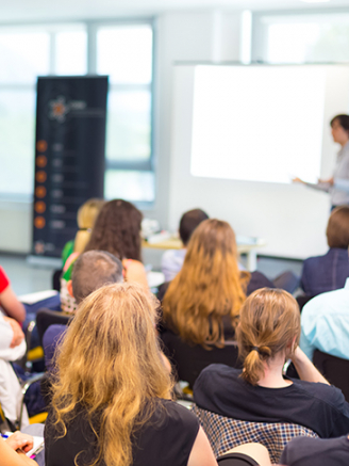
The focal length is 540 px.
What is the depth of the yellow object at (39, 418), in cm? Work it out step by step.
Opposite edges: (28, 418), (46, 417)
True size ≈ 7.4 cm
Size in the image = √((46 − 28)² + (418 − 417)²) = 18 px
Depth = focal length × true size ÷ size in the image = 540 × 7.4 ÷ 18 = 222.0 cm
